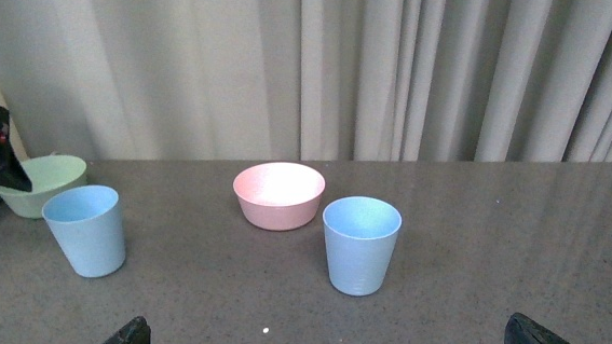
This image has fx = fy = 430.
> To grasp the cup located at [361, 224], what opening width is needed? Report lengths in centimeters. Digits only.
6.5
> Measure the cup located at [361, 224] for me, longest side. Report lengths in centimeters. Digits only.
10.3
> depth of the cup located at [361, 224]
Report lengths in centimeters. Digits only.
46.3
